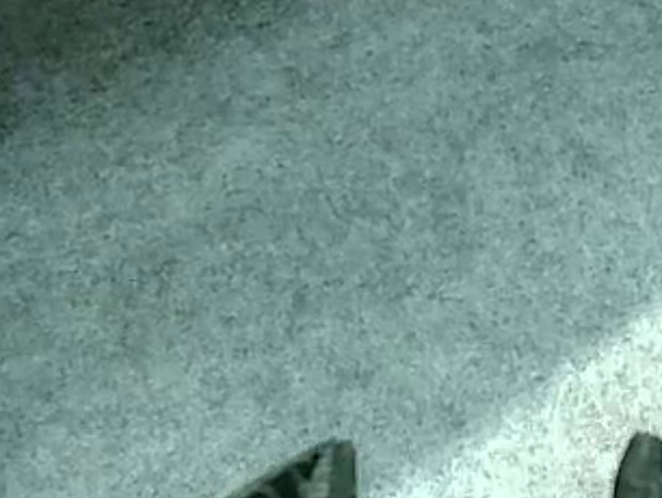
Camera distance of the spot at column 405, row 66?
Options: 22 cm | 33 cm

33 cm

How far from the camera would you say the carpet at column 362, row 76 is?
Options: 21 cm | 33 cm

33 cm

Depth to the spot at column 470, row 291, please.
Options: 7 cm | 15 cm | 30 cm

30 cm

Depth-wise, the spot at column 72, row 31 or the spot at column 206, row 464: which comes first?
Options: the spot at column 72, row 31 | the spot at column 206, row 464

the spot at column 206, row 464

Distance between the carpet at column 362, row 76 and the spot at column 448, row 105 please
No need to be exact.

3 cm.

Roughly how far is the spot at column 405, row 66 from the spot at column 72, row 31 in the actual scene?
Options: 19 cm | 11 cm | 54 cm | 32 cm

11 cm

